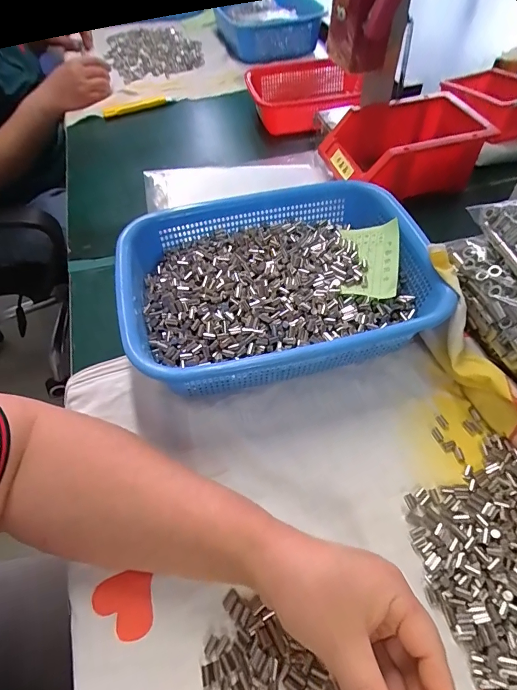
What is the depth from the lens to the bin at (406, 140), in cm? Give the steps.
Opposite edges: (325, 164), (496, 131)
Actual size parallel to the image plane ≈ 22.6 cm
Size in pixels = √((496 − 325)² + (164 − 131)²) = 174 px
Focal length ≈ 400 px
Distance = focal length × actual size / size in pixels = 400 × 22.6 / 174 = 52.0 cm
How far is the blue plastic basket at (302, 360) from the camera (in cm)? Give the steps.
Opposite edges: (118, 317), (428, 253)
Actual size parallel to the image plane ≈ 31.0 cm
Size in pixels = √((428 − 118)² + (317 − 253)²) = 317 px
Distance = focal length × actual size / size in pixels = 400 × 31.0 / 317 = 39.1 cm
